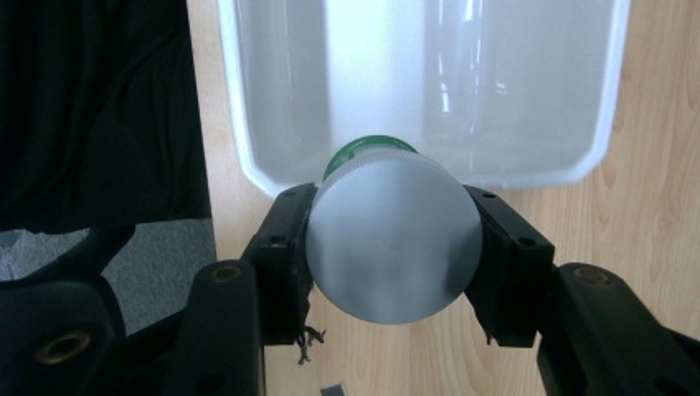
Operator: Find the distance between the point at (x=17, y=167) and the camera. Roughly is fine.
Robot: From where the picture was taken, the point at (x=17, y=167) is about 11 inches away.
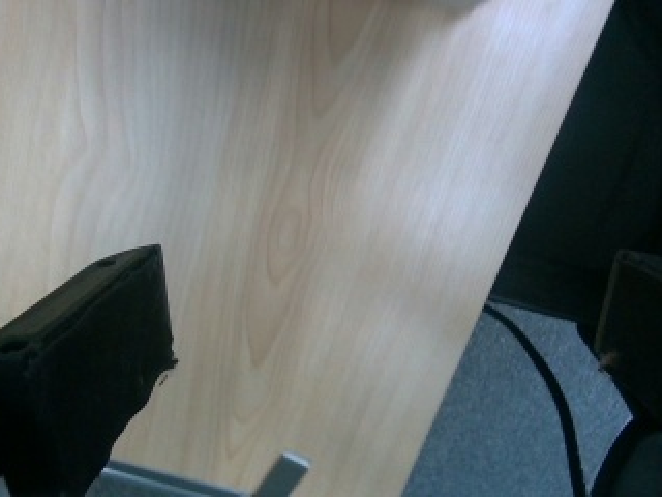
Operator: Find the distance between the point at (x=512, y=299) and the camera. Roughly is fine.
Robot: From where the picture was taken, the point at (x=512, y=299) is about 17 inches away.
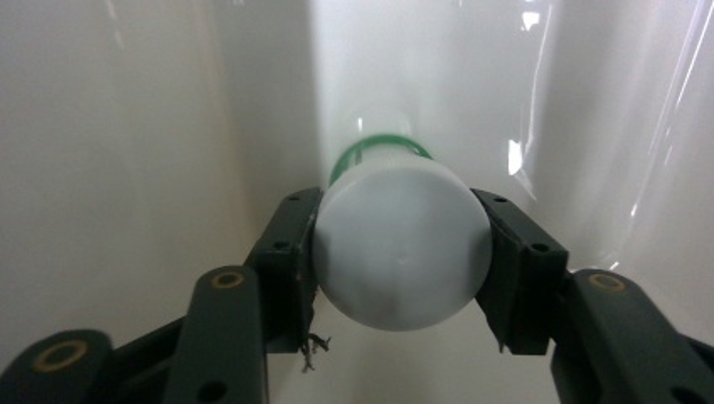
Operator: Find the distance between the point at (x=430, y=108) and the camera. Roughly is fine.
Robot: From where the picture was taken, the point at (x=430, y=108) is about 5 inches away.
